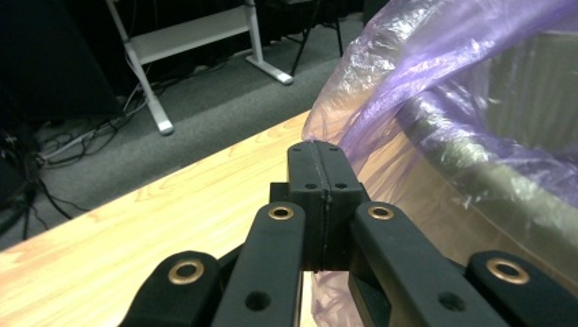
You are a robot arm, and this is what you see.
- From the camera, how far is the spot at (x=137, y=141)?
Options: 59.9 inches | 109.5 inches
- 59.9 inches
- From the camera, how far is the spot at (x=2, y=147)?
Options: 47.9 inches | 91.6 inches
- 47.9 inches
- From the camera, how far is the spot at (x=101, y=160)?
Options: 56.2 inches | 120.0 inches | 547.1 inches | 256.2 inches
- 56.2 inches
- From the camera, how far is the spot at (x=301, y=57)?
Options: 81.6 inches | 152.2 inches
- 81.6 inches
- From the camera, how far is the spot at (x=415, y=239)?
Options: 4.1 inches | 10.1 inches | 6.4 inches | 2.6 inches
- 2.6 inches
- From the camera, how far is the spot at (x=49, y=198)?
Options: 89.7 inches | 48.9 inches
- 48.9 inches
